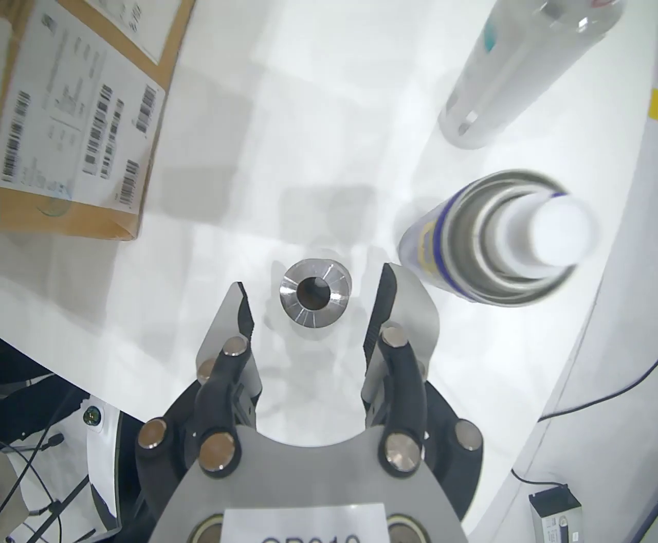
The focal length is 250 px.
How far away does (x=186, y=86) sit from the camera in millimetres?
191

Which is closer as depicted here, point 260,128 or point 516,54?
point 516,54

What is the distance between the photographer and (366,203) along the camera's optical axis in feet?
0.579

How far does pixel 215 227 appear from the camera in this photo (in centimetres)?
20.1

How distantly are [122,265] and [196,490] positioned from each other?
22.7 centimetres

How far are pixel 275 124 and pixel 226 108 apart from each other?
0.043 metres

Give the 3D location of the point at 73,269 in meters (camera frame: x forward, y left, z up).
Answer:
(0.235, 0.231, 0.007)

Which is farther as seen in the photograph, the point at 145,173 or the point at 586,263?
the point at 145,173

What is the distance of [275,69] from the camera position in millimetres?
177

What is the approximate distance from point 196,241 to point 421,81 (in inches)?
8.09

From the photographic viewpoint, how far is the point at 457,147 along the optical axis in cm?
15.6

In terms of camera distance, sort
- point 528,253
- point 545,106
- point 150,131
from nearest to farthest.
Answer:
point 528,253, point 545,106, point 150,131

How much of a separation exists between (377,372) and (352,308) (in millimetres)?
107

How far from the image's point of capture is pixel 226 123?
0.189 metres

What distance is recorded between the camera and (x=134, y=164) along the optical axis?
0.617 feet

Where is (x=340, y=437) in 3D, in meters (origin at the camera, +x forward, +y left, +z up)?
(0.201, -0.020, -0.129)

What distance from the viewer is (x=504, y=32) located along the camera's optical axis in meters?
0.079
